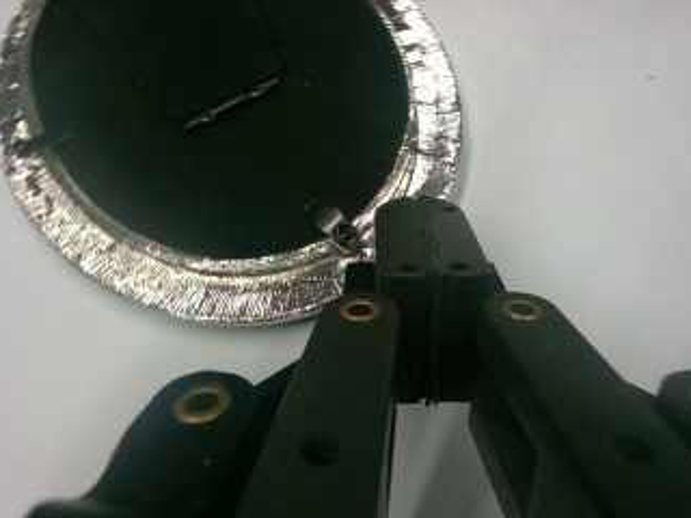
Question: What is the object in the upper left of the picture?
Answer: It is a round object with a black back panel and a shiny, textured silver rim, resembling the back of a picture frame.

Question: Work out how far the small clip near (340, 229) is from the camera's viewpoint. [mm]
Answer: 106 mm.

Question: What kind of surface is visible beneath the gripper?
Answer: The surface is plain, smooth and white or pale grey.

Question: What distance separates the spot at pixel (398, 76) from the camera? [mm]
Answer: 131 mm.

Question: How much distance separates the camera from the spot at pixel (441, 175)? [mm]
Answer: 119 mm.

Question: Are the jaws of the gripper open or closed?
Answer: The jaws of the gripper are closed together.

